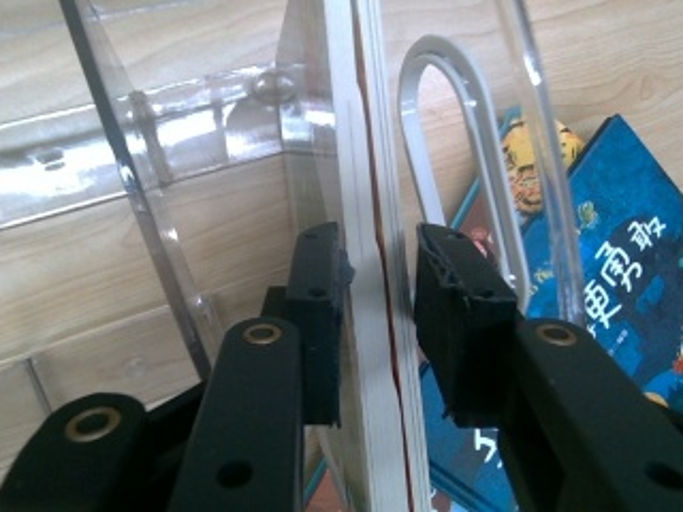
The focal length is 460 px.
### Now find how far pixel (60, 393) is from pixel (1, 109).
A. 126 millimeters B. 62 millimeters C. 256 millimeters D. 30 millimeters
A. 126 millimeters

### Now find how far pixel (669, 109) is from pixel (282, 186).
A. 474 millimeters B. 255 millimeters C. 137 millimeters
B. 255 millimeters

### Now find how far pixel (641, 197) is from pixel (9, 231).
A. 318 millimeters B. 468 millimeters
A. 318 millimeters

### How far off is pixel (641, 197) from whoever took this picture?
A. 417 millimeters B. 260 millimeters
B. 260 millimeters

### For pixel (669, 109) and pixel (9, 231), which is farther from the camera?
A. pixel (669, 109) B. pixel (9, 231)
A. pixel (669, 109)

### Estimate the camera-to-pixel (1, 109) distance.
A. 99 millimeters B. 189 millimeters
B. 189 millimeters

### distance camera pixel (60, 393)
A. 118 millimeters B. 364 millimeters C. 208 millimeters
C. 208 millimeters

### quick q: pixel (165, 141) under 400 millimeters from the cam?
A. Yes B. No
A. Yes

